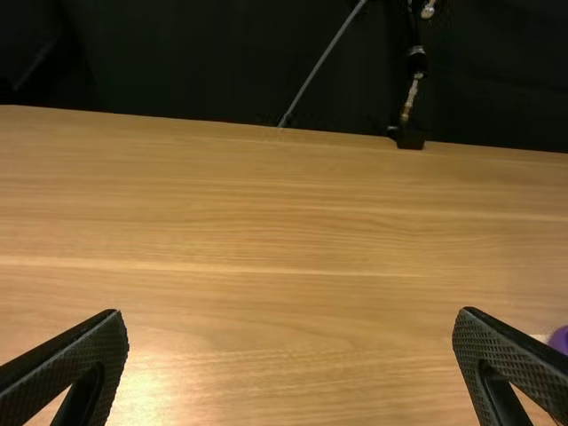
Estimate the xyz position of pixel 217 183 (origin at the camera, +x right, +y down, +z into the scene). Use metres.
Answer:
(-0.086, -0.035, 0.435)

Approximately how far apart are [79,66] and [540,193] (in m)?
0.76

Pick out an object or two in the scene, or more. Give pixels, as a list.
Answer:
- purple ring (559, 338)

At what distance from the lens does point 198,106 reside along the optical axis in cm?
62.5

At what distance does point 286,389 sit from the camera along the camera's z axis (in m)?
0.23

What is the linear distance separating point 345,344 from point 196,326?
113mm

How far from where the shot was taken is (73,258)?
0.30m

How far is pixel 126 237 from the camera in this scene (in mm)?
332

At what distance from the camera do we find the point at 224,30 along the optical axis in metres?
0.57

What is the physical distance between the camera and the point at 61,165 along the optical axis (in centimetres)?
42.6

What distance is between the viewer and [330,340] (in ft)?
0.86

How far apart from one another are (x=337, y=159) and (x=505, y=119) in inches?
17.77

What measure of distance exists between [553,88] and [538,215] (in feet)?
1.32

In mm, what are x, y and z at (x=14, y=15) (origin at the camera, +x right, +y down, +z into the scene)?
(-425, -306, 539)

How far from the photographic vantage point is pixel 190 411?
0.21 m

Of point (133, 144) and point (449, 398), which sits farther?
point (133, 144)

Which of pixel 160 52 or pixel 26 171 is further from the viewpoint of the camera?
pixel 160 52

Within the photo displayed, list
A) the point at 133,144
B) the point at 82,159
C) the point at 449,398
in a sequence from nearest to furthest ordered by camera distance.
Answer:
the point at 449,398
the point at 82,159
the point at 133,144
